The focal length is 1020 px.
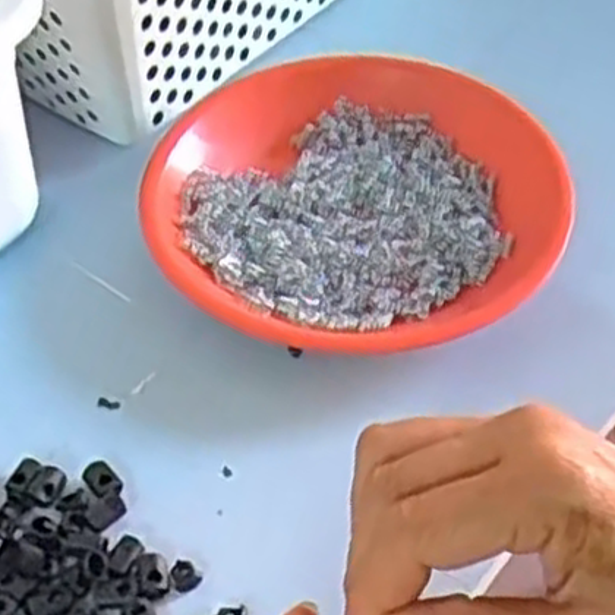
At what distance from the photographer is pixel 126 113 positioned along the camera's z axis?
1.698 ft

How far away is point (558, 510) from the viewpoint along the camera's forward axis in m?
0.257

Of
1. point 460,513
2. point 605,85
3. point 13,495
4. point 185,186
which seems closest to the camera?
point 460,513

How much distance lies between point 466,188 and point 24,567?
0.267 m

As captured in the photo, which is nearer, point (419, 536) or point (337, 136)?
point (419, 536)

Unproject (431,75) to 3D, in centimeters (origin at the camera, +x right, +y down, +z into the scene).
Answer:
(6.4, -11.9, 52.6)

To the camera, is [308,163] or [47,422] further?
[308,163]

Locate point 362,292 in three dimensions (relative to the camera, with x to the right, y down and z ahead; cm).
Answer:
(2.5, -0.7, 45.9)

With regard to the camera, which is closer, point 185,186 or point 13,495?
point 13,495

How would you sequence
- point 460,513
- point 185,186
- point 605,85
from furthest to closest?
1. point 605,85
2. point 185,186
3. point 460,513

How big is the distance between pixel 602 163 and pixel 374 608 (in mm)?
507

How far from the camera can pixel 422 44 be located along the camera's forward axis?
0.675m

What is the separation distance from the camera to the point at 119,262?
0.485 m

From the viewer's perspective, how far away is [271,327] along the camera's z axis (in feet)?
1.410

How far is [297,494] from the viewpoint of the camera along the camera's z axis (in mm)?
396

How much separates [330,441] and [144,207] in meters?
0.147

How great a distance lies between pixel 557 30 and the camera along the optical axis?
665 millimetres

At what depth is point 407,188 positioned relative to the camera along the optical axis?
0.501 m

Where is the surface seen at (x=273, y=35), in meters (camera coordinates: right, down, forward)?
(-0.019, -0.151, 0.573)

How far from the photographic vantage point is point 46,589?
0.368 m

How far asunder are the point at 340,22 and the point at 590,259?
0.901 ft

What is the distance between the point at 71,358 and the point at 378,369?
5.37 inches

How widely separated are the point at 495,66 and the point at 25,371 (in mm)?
391
